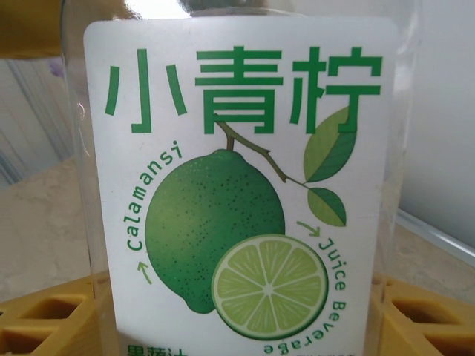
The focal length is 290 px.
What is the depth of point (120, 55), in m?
0.050
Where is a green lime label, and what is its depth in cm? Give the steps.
Pixel: (241, 133)
Edge pixels: (99, 186), (381, 186)
Apparent span = 381 − 99 = 282 px
Actual span ≈ 5.2 cm
Depth = focal length × actual span / apparent span = 290 × 5.2 / 282 = 5.3 cm
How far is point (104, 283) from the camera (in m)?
0.062
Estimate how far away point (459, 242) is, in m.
0.507
